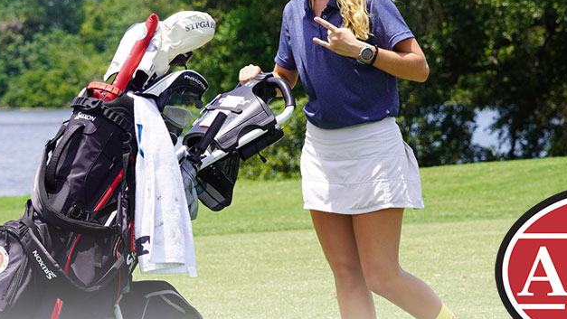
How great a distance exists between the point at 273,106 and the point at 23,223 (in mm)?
20428

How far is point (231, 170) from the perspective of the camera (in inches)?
182

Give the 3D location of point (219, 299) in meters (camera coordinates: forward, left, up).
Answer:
(7.67, 0.46, -1.01)

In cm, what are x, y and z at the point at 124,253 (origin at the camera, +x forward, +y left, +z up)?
(407, 61, -36)

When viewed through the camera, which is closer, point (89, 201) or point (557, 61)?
point (89, 201)

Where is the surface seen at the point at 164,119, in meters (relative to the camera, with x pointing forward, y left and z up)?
(4.39, 0.49, 0.16)

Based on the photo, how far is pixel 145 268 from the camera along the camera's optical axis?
3995 mm

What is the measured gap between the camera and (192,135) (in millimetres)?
4445

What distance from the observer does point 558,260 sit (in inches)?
196

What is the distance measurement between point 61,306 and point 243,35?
91.9 feet

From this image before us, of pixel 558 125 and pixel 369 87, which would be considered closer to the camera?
pixel 369 87

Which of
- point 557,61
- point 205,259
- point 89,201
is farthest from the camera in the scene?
point 557,61

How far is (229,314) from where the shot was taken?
698 cm

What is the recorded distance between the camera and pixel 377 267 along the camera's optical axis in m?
4.57

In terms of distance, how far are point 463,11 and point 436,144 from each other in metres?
4.19

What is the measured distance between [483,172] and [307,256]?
9.83m

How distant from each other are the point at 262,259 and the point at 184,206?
19.6 feet

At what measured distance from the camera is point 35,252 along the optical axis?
3.92 m

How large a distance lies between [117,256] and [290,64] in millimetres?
1267

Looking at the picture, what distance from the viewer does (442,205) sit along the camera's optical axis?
53.2 ft

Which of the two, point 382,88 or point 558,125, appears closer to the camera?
point 382,88

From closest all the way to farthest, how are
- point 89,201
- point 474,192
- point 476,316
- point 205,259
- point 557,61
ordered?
point 89,201, point 476,316, point 205,259, point 474,192, point 557,61

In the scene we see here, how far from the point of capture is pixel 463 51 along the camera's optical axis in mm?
26983
